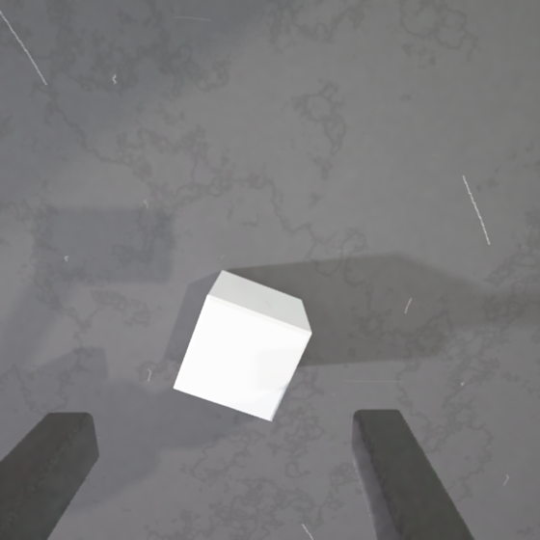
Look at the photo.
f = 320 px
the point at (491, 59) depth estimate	4.7 in
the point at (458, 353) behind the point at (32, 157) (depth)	0.8 in
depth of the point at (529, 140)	5.0 in
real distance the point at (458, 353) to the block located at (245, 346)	4.1 in
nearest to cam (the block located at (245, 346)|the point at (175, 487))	The block located at (245, 346)
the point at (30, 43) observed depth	4.6 in
